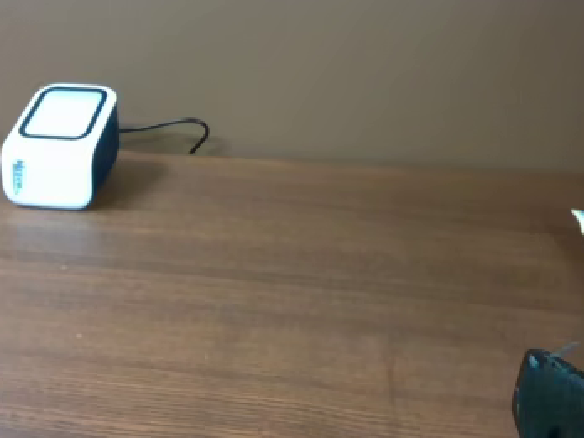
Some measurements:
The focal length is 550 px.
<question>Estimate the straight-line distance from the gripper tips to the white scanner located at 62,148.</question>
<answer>44.2 cm</answer>
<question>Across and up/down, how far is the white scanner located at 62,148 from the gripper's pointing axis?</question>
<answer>left by 17.7 cm, then down by 11.3 cm</answer>
